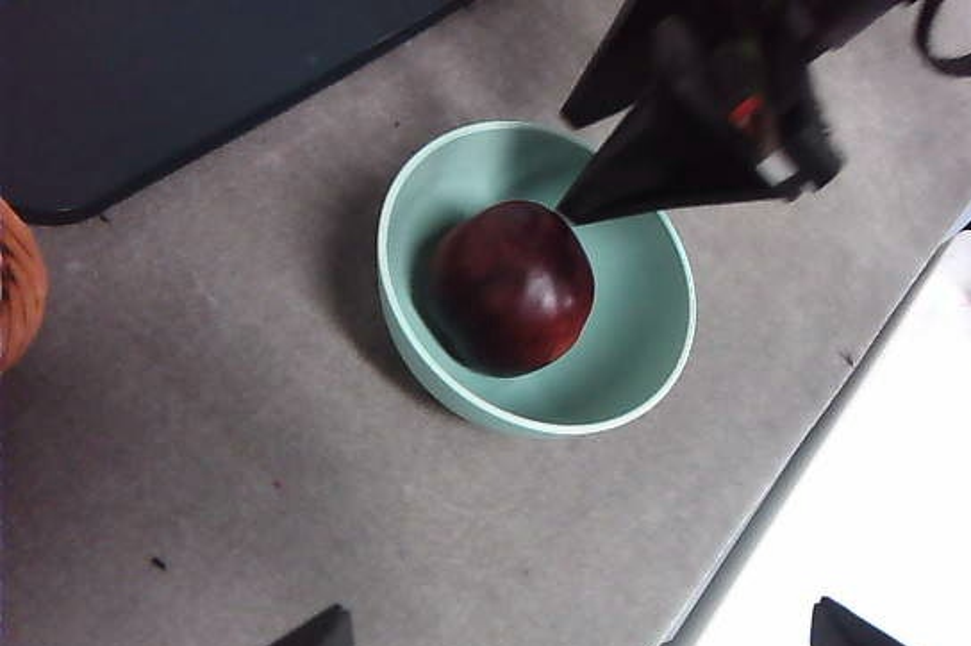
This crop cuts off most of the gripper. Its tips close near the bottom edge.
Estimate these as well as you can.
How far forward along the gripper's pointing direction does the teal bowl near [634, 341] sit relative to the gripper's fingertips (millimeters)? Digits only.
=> 214
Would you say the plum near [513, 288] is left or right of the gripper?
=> left
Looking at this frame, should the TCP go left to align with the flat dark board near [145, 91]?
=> Yes
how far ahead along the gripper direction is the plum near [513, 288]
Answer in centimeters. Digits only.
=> 17.4
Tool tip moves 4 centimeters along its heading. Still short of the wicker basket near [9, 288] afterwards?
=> Yes
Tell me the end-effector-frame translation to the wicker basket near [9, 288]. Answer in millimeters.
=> left by 146 / up by 32 / forward by 100
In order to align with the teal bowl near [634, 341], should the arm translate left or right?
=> right
